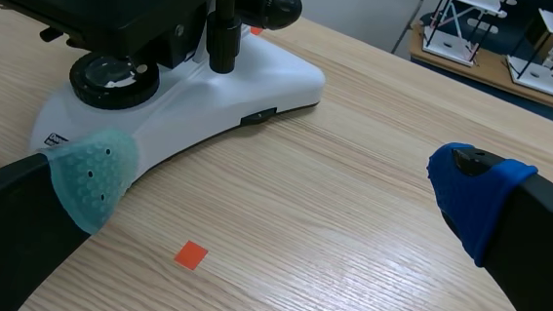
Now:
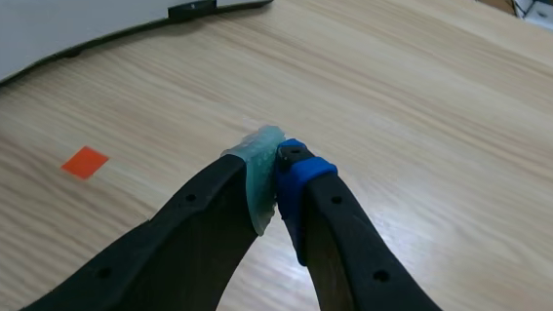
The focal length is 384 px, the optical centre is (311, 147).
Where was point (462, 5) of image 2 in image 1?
[469, 96]
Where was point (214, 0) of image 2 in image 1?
[274, 108]
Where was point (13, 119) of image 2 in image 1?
[131, 219]
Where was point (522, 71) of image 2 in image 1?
[522, 157]
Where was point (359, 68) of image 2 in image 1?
[391, 161]
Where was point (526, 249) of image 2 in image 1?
out of view
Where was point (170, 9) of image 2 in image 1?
[242, 118]
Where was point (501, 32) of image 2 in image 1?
[504, 120]
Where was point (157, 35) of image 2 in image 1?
[229, 138]
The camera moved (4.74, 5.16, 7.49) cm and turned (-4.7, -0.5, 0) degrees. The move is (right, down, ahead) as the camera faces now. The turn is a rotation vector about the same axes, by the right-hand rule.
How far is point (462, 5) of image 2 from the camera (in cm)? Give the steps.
In image 1: (469, 96)
Lens distortion: small
Without the rotation = (469, 96) rotated by (4.7, 0.5, 0) degrees = (475, 63)
Shift in y = 63 - 5 = 58 px
Pixels from centre = 63 - 147 = -84 px
Depth = (focal length * move down - pixels from centre * move ahead) / shift = (384 * 5.16 - (-84) * 7.49) / 58 = (1981.44 - (-629.16)) / 58 = 2610.6 / 58 = 45.0 cm
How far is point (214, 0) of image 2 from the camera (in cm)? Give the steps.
In image 1: (274, 108)
Lens distortion: small
Without the rotation = (274, 108) rotated by (4.7, 0.5, 0) degrees = (277, 76)
Shift in y = 76 - 0 = 76 px
Pixels from centre = 76 - 147 = -71 px
Depth = (focal length * move down - pixels from centre * move ahead) / shift = (384 * 5.16 - (-71) * 7.49) / 76 = (1981.44 - (-531.79)) / 76 = 2513.23 / 76 = 33.1 cm
